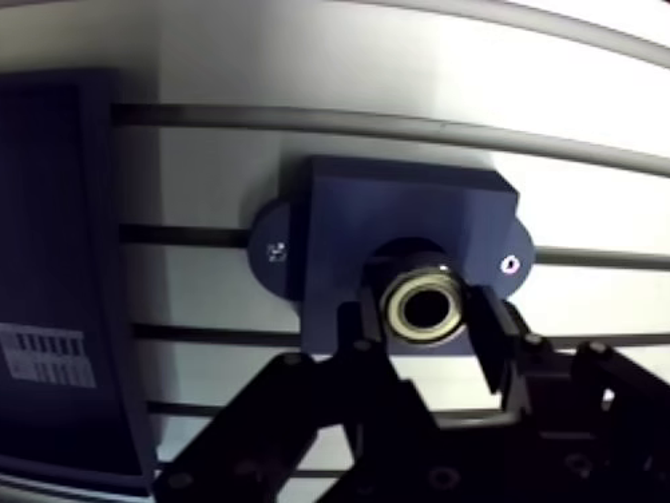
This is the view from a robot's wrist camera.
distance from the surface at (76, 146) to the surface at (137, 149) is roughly 2.4 cm
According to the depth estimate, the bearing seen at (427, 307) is 17.7 cm from the camera.
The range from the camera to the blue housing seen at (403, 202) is 17.5 cm.
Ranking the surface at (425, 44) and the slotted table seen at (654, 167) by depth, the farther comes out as the slotted table seen at (654, 167).
